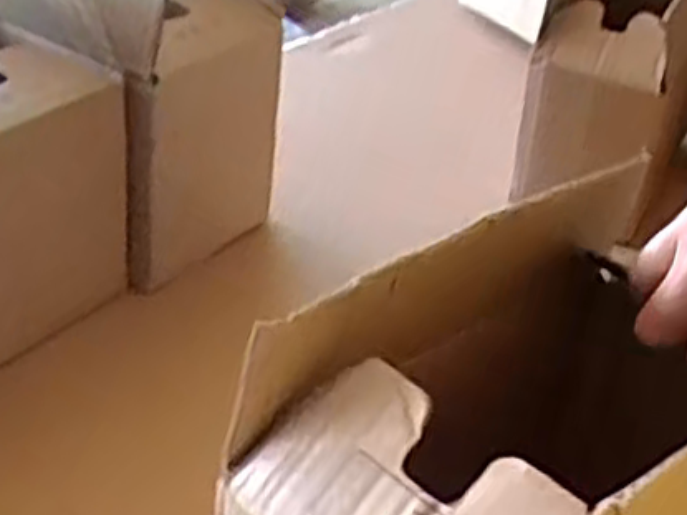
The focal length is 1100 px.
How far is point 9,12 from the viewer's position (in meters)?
0.685

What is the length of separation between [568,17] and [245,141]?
245 millimetres

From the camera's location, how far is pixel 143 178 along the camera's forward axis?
2.354 feet

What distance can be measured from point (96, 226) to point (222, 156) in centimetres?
9.9

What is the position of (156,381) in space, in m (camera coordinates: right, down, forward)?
(-0.132, 0.087, 0.775)

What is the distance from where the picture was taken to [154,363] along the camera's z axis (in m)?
0.772

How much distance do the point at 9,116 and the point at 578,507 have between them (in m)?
0.422

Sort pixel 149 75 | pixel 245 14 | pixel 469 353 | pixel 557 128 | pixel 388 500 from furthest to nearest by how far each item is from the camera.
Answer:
pixel 557 128 > pixel 245 14 > pixel 149 75 > pixel 469 353 > pixel 388 500

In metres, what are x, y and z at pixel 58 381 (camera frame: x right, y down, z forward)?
(-0.188, 0.082, 0.724)

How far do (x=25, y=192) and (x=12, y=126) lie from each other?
2.02 inches

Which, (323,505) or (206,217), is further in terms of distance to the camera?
(206,217)

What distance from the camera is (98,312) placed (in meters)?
0.741

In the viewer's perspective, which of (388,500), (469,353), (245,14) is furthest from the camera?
(245,14)

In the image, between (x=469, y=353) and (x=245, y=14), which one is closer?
(x=469, y=353)

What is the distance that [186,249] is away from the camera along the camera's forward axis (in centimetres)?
76.8

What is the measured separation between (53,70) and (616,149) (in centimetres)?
43.1

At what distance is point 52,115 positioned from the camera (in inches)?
24.97

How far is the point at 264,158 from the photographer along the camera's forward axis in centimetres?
79.9

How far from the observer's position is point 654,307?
0.406 meters

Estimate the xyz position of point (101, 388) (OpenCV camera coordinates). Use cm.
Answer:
(-16.4, 8.9, 74.7)

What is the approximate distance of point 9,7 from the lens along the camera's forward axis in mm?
681

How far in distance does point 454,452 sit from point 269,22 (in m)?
0.354

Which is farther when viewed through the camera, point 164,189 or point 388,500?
point 164,189
